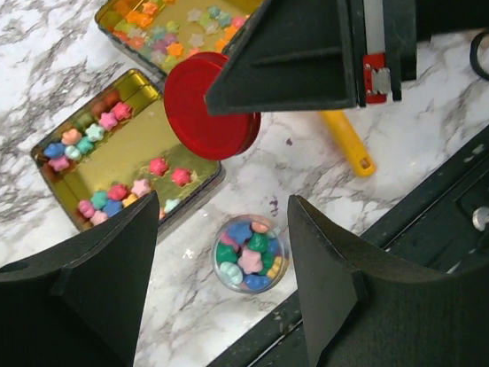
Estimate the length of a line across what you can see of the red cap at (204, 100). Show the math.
Physical size ≈ 6.1 cm
Endpoints: (182, 62), (235, 154)
Size in the image = √((235 - 182)² + (154 - 62)²) = 106 px
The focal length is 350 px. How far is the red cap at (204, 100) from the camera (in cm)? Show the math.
Distance from the camera = focal length × physical size / size in the image = 350 × 6.1 / 106 = 20.1 cm
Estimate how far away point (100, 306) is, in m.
0.085
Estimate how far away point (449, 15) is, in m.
0.127
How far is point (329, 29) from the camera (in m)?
0.144
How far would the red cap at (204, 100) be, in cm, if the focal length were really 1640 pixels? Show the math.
Distance from the camera = focal length × physical size / size in the image = 1640 × 6.1 / 106 = 94.4 cm
